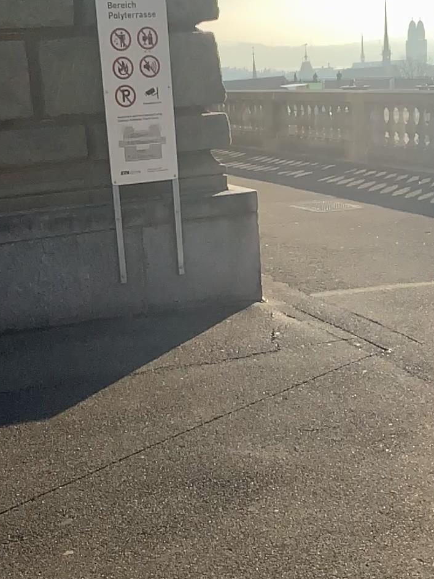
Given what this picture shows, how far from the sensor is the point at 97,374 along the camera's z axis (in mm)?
5005

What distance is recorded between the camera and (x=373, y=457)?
3.88 meters

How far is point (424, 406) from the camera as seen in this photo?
172 inches

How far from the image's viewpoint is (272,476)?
12.3 ft

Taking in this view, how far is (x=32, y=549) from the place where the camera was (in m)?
3.22

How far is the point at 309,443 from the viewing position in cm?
404

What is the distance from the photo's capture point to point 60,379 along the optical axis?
4.92 metres

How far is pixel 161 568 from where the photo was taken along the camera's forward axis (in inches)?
122
